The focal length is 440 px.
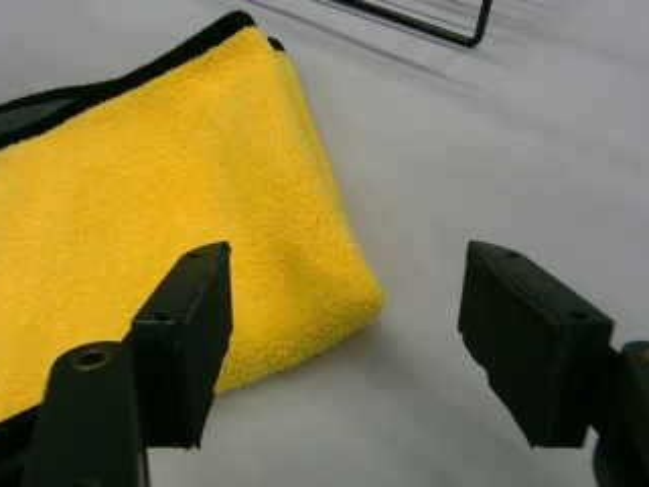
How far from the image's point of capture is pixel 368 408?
0.442ft

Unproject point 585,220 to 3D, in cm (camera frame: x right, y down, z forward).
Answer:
(9.6, -0.9, 16.5)

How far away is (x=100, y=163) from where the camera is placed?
0.18m

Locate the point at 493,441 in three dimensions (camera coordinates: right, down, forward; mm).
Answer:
(48, 57, 128)

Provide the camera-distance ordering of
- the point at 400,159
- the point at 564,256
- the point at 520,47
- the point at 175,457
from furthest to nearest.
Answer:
the point at 520,47
the point at 400,159
the point at 564,256
the point at 175,457

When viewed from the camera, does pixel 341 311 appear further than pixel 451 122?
No

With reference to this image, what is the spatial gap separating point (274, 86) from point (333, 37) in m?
0.07

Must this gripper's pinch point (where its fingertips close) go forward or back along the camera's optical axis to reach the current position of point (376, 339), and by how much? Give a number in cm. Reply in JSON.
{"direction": "forward", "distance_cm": 3.4}

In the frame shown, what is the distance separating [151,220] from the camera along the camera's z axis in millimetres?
167

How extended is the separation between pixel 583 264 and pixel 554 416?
0.10 metres

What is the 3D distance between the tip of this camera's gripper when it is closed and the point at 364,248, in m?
0.05

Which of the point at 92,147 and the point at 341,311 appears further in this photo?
the point at 92,147

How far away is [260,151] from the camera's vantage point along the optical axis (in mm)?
173

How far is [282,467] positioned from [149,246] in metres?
0.09

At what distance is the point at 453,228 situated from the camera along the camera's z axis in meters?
0.17

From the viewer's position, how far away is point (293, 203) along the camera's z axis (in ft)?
0.52

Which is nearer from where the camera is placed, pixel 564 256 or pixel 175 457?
pixel 175 457

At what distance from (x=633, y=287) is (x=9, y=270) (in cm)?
22.1

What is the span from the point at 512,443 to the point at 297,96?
0.530ft

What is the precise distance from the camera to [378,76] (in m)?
0.22

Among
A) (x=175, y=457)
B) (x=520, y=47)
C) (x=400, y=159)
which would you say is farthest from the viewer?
(x=520, y=47)

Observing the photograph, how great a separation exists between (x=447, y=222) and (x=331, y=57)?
11.4 centimetres

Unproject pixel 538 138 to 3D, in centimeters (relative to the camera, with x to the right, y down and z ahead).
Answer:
(9.0, -4.4, 18.7)

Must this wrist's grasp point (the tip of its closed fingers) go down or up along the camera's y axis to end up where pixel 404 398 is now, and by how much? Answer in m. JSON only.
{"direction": "down", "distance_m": 0.041}

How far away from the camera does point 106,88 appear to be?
208mm

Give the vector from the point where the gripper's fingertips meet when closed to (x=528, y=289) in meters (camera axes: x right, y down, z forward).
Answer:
(0.032, 0.002, -0.034)

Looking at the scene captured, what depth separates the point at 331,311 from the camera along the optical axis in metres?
0.14
